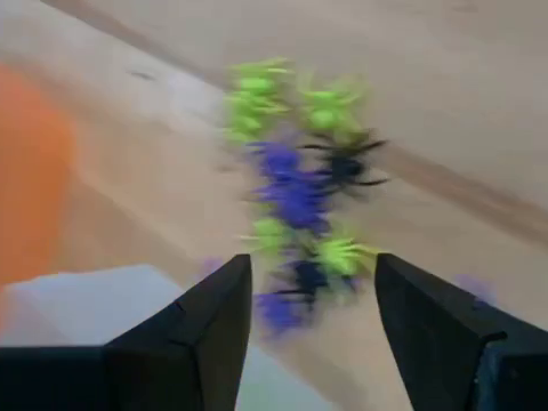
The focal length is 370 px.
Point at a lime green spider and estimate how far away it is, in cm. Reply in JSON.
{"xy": [256, 81], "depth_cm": 16.0}
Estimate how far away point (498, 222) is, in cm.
12.6
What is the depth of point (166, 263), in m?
0.21
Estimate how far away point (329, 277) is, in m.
0.16
